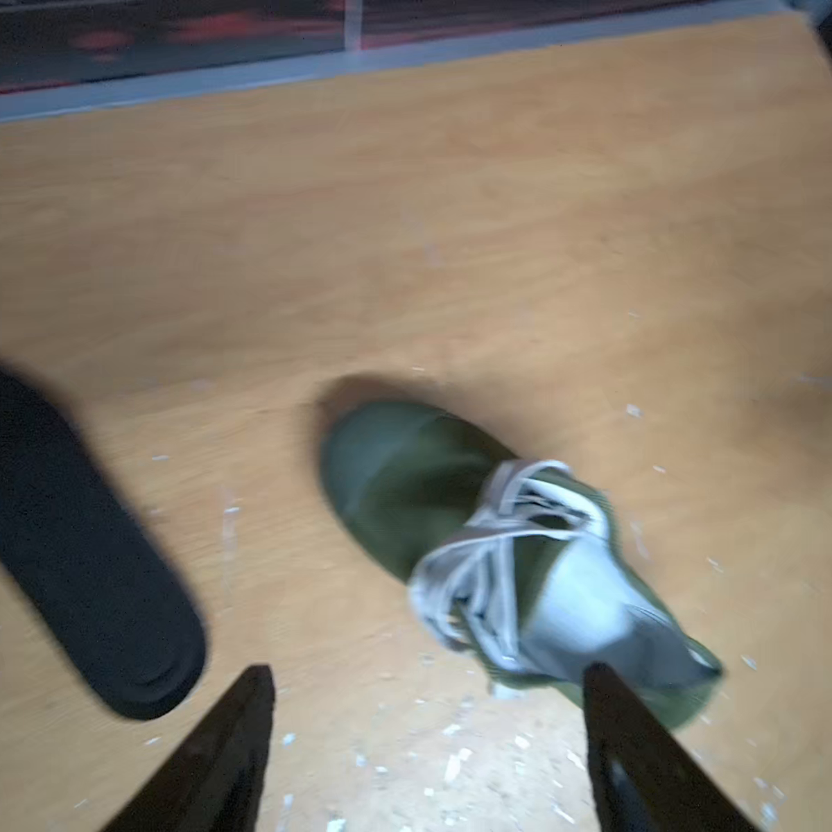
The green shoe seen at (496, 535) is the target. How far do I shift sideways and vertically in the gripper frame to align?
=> Right 3.8 centimeters, down 5.6 centimeters.
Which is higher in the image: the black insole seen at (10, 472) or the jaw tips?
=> The black insole seen at (10, 472).
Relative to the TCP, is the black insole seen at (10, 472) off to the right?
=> No.
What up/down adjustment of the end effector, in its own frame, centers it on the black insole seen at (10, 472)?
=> Down 5.9 centimeters.
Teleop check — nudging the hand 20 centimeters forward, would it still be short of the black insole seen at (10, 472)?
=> No.
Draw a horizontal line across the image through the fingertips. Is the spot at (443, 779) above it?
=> No.
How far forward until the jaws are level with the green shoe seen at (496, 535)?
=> 10.9 centimeters.
